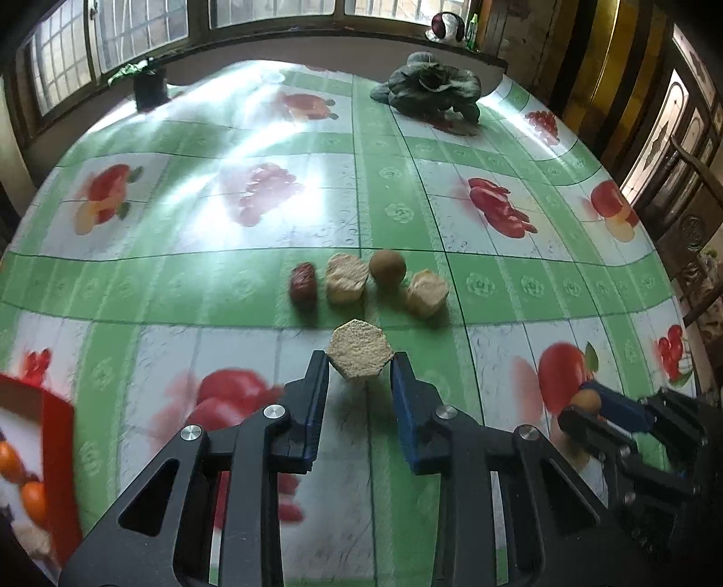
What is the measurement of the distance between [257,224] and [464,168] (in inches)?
8.89

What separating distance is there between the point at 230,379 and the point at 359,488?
0.278ft

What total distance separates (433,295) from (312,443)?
10.6cm

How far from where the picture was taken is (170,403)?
4.65 inches

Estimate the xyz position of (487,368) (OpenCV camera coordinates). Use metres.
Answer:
(0.075, 0.043, 0.146)

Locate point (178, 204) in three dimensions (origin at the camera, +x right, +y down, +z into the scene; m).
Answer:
(-0.163, -0.082, 0.204)

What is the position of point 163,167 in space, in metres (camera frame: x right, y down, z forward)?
(-0.205, -0.135, 0.218)

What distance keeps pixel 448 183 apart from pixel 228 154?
23.0 centimetres

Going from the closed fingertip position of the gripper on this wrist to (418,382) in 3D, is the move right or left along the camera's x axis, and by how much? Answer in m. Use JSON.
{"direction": "right", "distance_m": 0.023}

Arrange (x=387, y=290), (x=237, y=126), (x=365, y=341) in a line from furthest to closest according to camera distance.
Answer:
(x=237, y=126), (x=387, y=290), (x=365, y=341)

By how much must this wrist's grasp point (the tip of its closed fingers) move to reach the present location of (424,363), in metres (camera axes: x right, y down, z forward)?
(0.037, 0.002, 0.015)

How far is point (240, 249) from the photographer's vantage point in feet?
0.590

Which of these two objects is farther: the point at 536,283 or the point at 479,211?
the point at 479,211

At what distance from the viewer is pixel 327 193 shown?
21.8 cm

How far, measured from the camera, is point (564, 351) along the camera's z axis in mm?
154

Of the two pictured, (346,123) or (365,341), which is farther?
(346,123)

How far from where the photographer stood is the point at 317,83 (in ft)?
1.176

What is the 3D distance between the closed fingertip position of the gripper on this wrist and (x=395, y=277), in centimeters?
5.8

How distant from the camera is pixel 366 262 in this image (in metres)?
0.163

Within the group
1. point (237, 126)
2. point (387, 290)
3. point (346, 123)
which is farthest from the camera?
point (346, 123)

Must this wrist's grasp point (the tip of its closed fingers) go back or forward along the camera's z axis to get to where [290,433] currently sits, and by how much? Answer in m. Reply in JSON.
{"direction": "back", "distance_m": 0.055}

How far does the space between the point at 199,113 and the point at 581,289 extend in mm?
464

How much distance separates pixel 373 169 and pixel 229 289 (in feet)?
0.565

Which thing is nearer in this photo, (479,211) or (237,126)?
(479,211)

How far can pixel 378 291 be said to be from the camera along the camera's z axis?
0.168m

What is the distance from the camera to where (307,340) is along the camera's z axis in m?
0.148

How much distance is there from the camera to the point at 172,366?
130 millimetres
